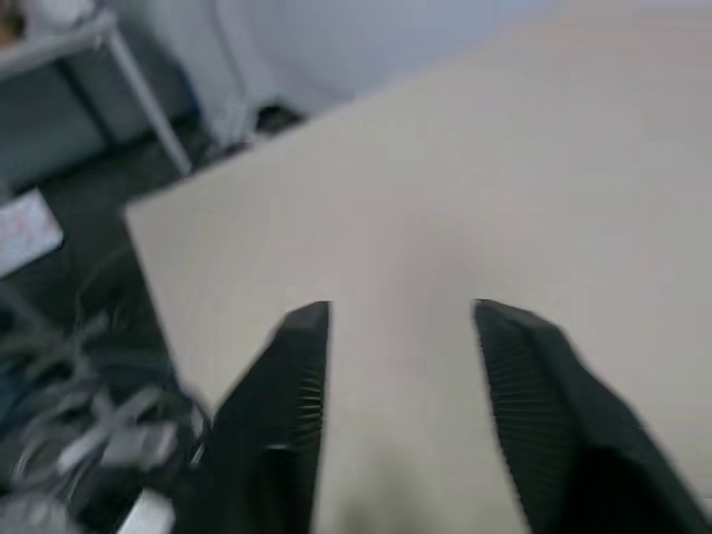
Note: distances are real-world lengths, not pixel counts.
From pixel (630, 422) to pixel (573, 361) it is 1.1 cm.
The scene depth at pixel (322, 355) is 8.0 cm.
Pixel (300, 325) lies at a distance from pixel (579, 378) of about 4.6 cm.
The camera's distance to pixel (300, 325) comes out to 8.0 cm.
